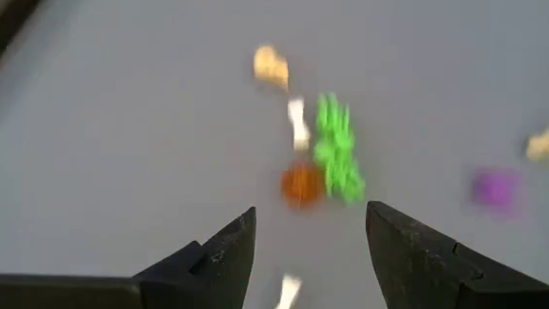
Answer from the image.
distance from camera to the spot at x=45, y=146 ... 7.2 inches
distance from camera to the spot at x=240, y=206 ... 6.8 inches
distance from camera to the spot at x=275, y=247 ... 6.5 inches
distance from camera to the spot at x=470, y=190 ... 6.8 inches
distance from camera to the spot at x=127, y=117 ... 7.4 inches
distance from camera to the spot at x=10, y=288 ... 1.4 inches
